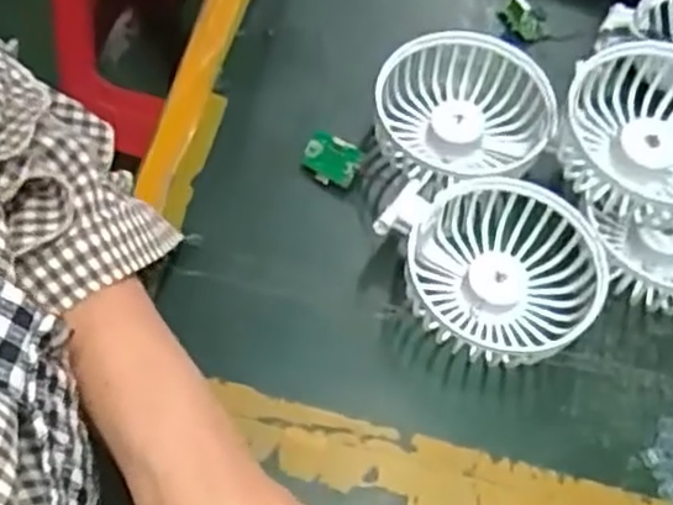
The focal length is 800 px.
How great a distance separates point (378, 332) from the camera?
0.39 metres

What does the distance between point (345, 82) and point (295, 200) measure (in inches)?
3.12

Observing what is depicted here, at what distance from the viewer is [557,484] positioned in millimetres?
351

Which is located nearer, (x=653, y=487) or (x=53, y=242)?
(x=53, y=242)

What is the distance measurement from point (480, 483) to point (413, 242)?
0.370 feet

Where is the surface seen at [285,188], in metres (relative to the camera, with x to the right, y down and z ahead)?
(-0.027, -0.033, 0.431)

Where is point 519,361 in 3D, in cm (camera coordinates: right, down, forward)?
(8.3, 5.0, 36.9)

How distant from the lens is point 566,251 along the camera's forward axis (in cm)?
40.0

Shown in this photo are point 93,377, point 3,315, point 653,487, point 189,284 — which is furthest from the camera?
point 189,284

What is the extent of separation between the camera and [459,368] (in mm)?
382

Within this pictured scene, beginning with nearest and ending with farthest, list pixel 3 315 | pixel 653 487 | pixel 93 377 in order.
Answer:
1. pixel 3 315
2. pixel 93 377
3. pixel 653 487

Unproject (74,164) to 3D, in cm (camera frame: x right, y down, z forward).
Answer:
(-10.4, -3.4, 31.9)

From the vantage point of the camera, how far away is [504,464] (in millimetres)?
353

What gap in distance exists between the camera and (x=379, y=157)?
0.44 m

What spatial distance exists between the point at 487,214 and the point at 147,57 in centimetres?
121.0

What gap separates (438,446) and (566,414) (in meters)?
0.06

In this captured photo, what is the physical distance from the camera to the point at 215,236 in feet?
1.33

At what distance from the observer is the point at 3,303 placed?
0.23 metres

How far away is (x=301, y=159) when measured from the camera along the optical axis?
17.07 inches

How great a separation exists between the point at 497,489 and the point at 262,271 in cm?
14.9

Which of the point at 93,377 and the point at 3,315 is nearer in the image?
the point at 3,315

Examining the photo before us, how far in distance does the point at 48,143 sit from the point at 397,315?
17.6 centimetres

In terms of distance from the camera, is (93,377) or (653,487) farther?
(653,487)
